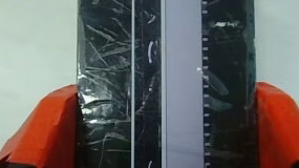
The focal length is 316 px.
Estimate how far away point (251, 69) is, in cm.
11.7
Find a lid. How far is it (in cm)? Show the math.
Location: (164, 14)
Edge pixels: (78, 45), (253, 40)
Size in the image = sqrt((253 - 78)**2 + (45 - 40)**2) = 175 px
Actual size ~ 6.5 cm
Depth = focal length * actual size / size in the image = 316 * 6.5 / 175 = 11.7 cm
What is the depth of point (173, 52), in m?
0.115
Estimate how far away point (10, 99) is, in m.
0.142
